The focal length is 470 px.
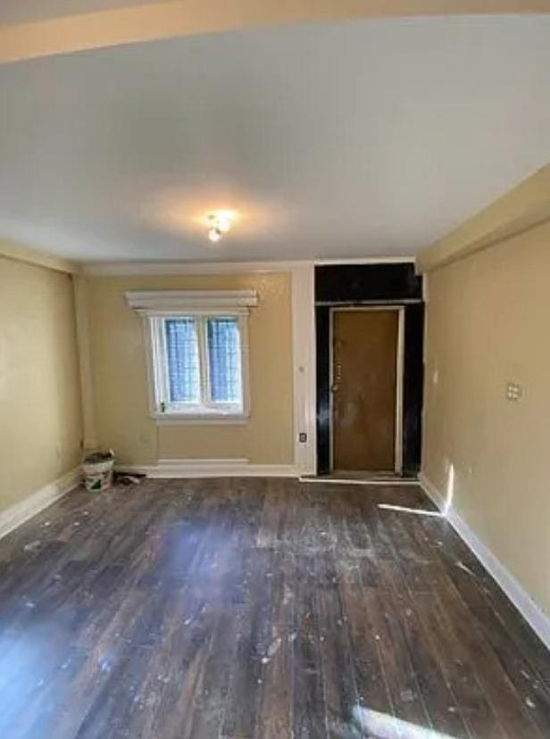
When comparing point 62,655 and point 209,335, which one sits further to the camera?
point 209,335

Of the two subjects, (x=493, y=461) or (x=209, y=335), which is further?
(x=209, y=335)

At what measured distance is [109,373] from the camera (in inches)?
194

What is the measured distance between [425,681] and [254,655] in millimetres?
771

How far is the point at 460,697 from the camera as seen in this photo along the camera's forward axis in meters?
1.96

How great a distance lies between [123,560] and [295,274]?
2.96 m

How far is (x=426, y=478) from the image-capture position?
14.8 feet

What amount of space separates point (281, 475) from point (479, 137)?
3861mm

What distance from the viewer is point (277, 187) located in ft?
7.15

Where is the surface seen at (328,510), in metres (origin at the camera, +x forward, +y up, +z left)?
(4.02, -1.20, -0.45)

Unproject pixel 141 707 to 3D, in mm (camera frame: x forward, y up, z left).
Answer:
(1929, -1378, 544)

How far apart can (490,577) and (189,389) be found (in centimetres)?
330

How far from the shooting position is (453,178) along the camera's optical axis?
6.89 feet

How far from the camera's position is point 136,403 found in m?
4.95

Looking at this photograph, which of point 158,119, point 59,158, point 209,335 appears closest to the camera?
point 158,119

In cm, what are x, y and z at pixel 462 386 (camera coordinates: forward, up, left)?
(350, -13, -139)

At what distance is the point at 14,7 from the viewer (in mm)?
806

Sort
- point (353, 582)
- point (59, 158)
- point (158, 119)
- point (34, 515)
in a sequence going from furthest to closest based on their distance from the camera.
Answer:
1. point (34, 515)
2. point (353, 582)
3. point (59, 158)
4. point (158, 119)

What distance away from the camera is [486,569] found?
296cm

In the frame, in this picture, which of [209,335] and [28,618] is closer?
[28,618]

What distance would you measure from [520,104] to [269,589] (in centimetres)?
262

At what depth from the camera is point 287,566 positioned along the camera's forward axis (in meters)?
3.07

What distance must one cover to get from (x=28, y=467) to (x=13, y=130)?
3.15 meters
